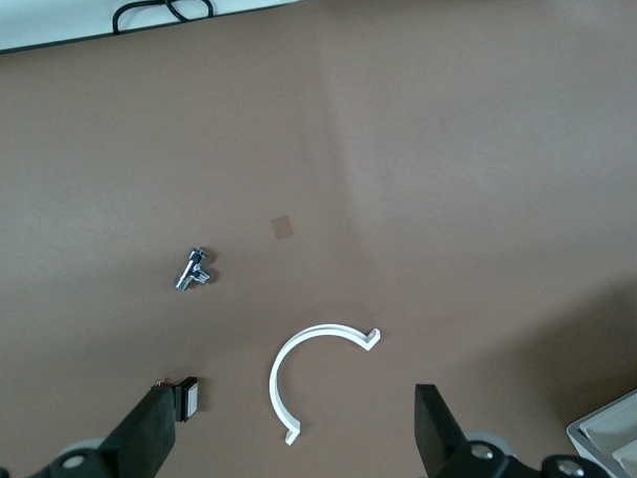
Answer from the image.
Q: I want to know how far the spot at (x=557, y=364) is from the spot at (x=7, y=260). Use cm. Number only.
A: 77.3
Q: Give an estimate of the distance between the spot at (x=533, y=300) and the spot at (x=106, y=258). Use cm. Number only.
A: 58.7
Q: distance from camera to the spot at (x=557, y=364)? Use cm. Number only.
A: 56.7
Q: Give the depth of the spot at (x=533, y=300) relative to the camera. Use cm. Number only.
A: 55.9
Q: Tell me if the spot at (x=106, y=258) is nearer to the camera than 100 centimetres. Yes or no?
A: Yes.
